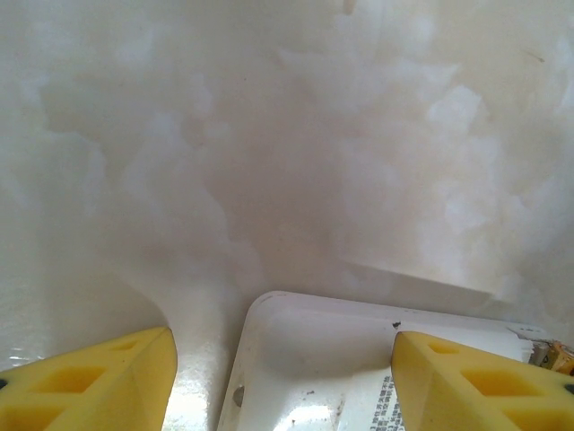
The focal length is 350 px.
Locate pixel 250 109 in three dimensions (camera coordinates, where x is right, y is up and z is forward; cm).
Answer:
(-0.8, 2.8, 9.1)

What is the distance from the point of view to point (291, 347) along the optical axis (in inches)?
3.47

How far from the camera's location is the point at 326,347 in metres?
0.090

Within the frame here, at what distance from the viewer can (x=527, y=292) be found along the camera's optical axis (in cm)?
13.8

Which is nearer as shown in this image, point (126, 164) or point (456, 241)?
point (126, 164)

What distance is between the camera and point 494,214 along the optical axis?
0.126 metres

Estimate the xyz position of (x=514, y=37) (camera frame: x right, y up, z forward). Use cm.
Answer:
(7.8, 6.0, 11.6)

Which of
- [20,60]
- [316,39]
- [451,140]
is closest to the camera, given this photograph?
[20,60]

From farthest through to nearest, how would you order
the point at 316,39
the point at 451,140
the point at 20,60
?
the point at 451,140
the point at 316,39
the point at 20,60

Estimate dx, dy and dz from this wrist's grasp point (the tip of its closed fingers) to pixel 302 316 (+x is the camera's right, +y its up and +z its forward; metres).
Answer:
(0.005, 0.010, -0.005)

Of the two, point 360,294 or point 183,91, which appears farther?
point 360,294

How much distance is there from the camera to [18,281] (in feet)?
0.261

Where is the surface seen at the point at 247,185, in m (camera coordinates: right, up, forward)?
(-0.009, 0.009, 0.094)

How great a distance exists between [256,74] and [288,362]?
0.241 feet

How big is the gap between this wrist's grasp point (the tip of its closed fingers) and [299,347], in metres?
0.007

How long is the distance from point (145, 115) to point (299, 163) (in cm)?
4.1

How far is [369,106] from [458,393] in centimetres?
7.6

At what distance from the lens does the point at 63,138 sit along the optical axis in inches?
3.08

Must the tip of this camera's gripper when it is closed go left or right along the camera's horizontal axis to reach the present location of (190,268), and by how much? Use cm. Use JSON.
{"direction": "left", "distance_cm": 2.4}

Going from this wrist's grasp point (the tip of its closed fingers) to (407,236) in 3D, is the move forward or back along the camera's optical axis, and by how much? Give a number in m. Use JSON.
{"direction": "forward", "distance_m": 0.020}

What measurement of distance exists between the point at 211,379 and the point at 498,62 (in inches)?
5.30

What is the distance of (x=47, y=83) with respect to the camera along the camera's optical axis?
0.076 metres

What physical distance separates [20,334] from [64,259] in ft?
0.066

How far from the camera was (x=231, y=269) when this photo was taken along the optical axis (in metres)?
0.096

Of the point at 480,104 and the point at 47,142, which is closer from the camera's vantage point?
the point at 47,142

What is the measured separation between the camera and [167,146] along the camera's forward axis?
8.6 cm
